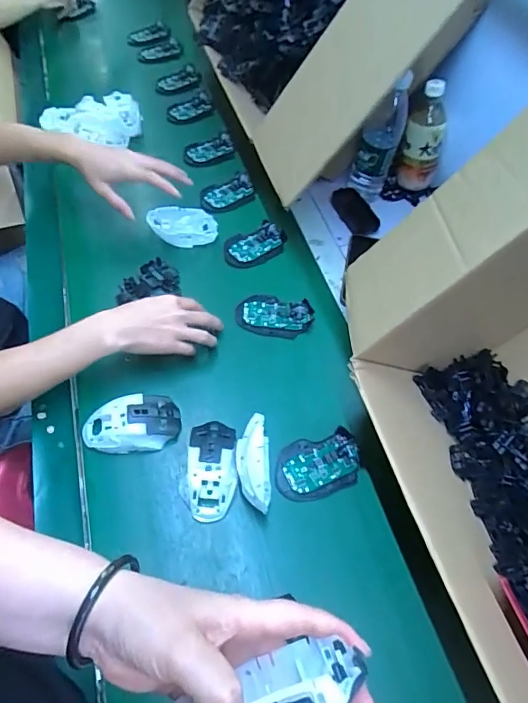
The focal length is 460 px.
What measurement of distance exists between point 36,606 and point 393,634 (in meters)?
0.392

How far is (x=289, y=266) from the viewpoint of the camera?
753mm

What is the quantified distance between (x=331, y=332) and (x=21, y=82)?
3.833ft

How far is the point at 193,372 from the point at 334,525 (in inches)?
10.82

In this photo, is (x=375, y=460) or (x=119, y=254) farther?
(x=119, y=254)

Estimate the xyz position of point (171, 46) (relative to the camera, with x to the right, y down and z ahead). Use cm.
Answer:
(-22.8, -75.6, 112.7)

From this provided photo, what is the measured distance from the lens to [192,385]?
0.633 m

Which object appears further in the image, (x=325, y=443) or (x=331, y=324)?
(x=331, y=324)

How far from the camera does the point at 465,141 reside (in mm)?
821

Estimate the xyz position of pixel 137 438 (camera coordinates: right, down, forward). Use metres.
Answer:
(-0.152, 0.104, 0.546)

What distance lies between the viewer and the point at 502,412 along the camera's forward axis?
0.545 m

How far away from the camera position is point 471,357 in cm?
59.7

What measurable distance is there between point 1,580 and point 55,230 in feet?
2.326

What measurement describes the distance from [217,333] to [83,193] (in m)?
0.339

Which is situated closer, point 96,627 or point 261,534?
point 96,627

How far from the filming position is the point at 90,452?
551mm

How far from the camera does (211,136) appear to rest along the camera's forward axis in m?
0.921

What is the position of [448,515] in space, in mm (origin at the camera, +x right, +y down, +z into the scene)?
(198, 176, 490)

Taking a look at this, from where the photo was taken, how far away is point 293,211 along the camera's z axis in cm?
81.2

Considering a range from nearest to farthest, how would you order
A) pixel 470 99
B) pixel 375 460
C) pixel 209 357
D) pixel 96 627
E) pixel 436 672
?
pixel 96 627
pixel 436 672
pixel 375 460
pixel 209 357
pixel 470 99

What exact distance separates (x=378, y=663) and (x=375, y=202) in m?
0.736

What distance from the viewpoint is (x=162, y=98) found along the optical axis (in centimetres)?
101.8

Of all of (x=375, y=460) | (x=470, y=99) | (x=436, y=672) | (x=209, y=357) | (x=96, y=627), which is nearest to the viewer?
(x=96, y=627)
